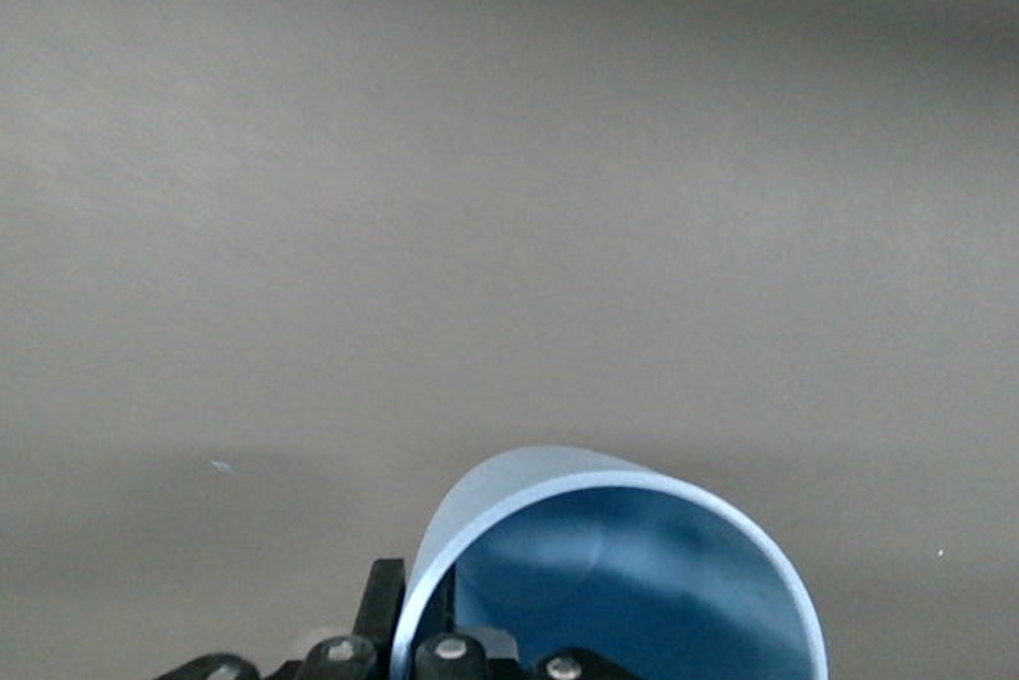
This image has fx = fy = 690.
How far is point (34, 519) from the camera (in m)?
0.377
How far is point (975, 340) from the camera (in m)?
0.409
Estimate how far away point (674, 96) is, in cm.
37.9
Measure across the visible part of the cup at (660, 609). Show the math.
Real span ≈ 8.2 cm
Edges: (402, 611), (814, 609)
Span in the image = √((814 − 402)² + (611 − 609)²) = 412 px
